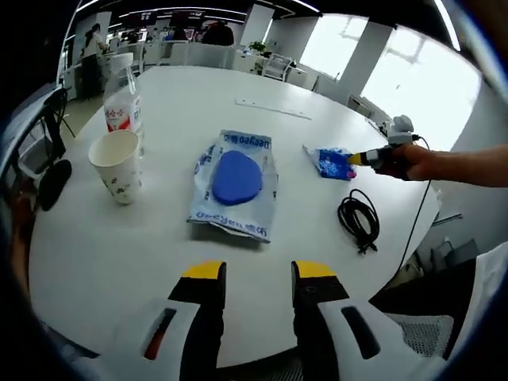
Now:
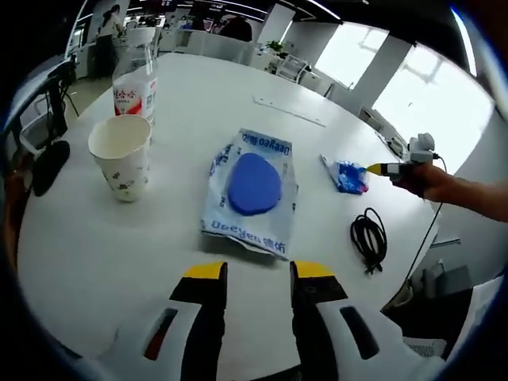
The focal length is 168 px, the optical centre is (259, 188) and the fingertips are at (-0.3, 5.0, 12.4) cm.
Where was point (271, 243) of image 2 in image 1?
[253, 228]
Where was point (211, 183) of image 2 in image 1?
[196, 181]
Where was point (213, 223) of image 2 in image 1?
[198, 213]
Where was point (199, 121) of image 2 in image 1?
[184, 128]
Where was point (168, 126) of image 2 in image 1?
[157, 136]
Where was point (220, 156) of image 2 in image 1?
[204, 157]
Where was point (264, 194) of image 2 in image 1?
[246, 186]
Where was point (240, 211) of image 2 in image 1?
[224, 202]
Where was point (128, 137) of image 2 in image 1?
[121, 148]
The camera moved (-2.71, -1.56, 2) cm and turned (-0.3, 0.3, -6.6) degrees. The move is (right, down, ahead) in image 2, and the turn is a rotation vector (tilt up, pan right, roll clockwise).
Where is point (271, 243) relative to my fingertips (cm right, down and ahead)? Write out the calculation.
Match in image 1: (253, 228)
Lens distortion: small
With the camera's turn undone = (253, 228) rotated by (0.3, -0.3, 6.6) degrees = (248, 226)
Disparity in x = 248 - 271 = -23 px
Pixels from centre = 248 - 259 = -11 px
Depth = (focal length * move right - pixels from centre * move ahead) / disparity = (168 * (-2.71) - (-11) * 2) / (-23) = (-455.28 - (-22)) / (-23) = -433.28 / (-23) = 18.8 cm
Right of the camera ~ 1.4 cm
Down from the camera ~ 6.3 cm
Offset = (right, down, depth) - fingertips = (1.4, 6.3, 18.8) - (-0.3, 5.0, 12.4) = (1.7, 1.3, 6.4) cm
Would closing now pinch that exact spot? no
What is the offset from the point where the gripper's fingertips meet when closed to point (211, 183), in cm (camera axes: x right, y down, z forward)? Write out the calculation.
Match in image 1: (196, 181)
Lens distortion: too large to triangulate
Estimated depth ~ 19.7 cm
Right of the camera ~ -5.8 cm
Down from the camera ~ -0.6 cm
Offset = (right, down, depth) - fingertips = (-5.8, -0.6, 19.7) - (-0.3, 5.0, 12.4) = (-5.5, -5.6, 7.3) cm
Would closing now pinch that exact spot? no
